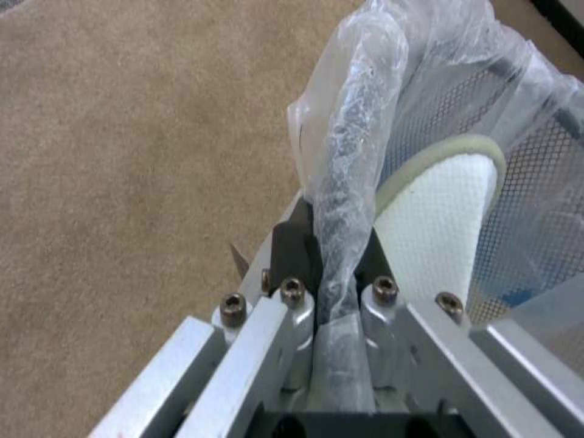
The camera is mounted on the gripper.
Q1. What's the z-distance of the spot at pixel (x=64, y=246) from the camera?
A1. 14.7 in from the camera.

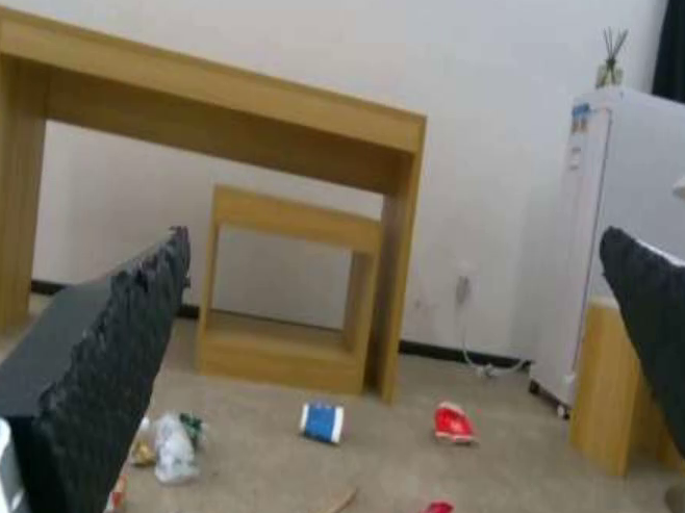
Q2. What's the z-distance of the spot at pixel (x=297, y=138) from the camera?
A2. 75.7 in from the camera.

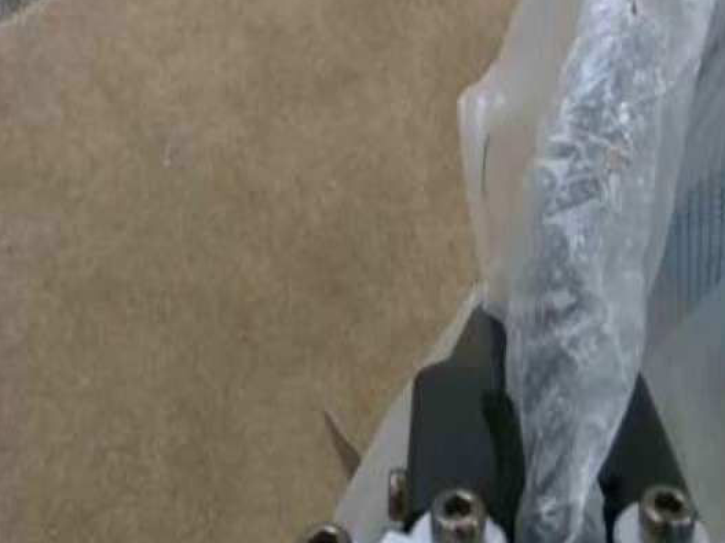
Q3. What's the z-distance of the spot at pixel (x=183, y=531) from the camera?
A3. 17.7 in from the camera.

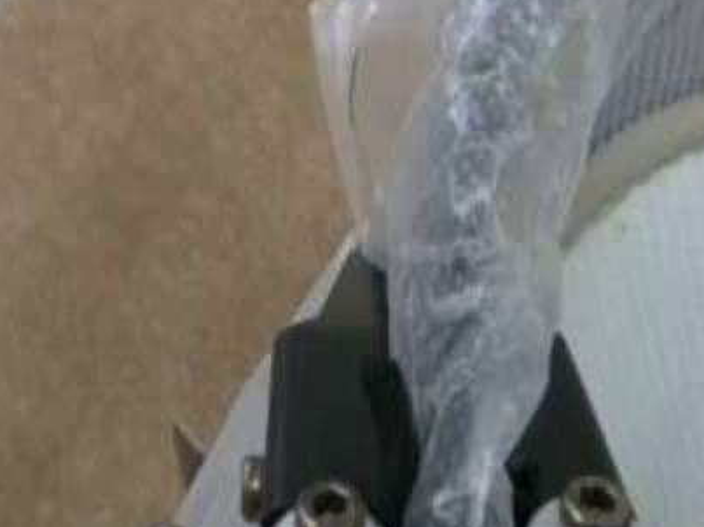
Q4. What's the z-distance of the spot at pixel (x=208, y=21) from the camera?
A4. 23.2 in from the camera.

